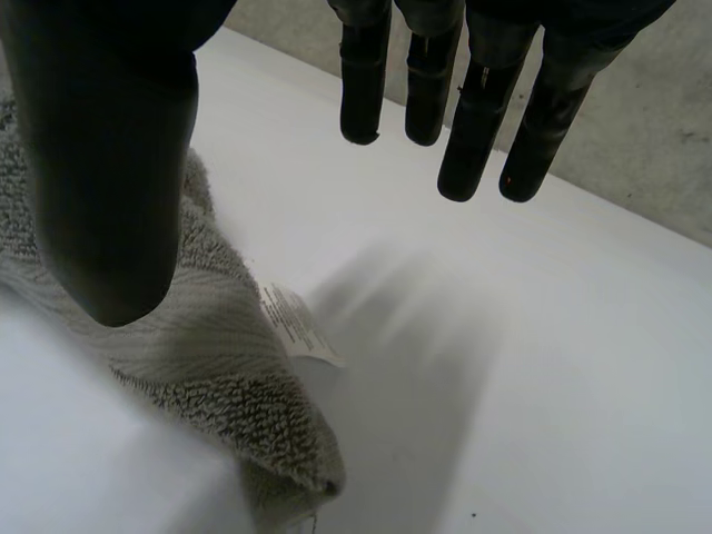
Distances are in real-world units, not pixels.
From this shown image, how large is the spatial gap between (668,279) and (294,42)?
2.073 feet

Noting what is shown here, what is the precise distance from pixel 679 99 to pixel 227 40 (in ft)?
2.12

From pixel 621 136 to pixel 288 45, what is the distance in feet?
1.72

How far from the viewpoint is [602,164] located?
0.58 m

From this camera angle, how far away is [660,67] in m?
0.51

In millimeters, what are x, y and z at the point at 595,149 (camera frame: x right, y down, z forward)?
(321, -150, 574)

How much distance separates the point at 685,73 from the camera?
503 millimetres

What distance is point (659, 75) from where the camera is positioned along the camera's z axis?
515mm

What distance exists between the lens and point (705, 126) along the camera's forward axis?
20.15 inches

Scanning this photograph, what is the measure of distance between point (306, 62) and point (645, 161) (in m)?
0.52

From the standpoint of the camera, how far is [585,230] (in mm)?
464

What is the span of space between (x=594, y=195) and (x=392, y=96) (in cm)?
32.5

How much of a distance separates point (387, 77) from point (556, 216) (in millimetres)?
349

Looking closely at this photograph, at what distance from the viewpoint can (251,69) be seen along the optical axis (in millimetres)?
619

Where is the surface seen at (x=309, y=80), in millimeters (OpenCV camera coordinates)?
(-62, -270, 646)

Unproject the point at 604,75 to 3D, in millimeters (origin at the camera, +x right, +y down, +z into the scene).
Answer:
(314, -234, 539)

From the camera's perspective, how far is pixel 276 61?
2.245 feet

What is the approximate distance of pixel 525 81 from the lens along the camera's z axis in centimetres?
58.4
